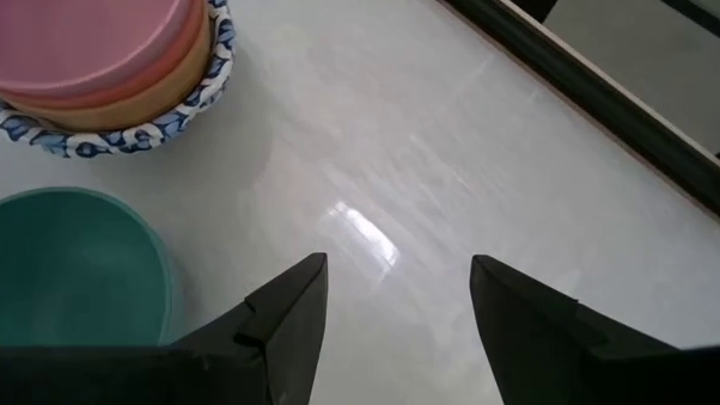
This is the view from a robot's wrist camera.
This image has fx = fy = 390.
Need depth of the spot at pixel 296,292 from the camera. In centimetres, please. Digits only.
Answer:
7.9
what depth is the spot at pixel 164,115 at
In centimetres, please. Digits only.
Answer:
26.2
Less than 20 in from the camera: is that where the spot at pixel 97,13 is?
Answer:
yes
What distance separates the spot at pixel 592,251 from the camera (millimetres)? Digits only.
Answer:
305
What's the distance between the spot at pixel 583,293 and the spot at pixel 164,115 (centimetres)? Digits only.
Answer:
33.3
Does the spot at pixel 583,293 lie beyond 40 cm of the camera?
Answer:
no
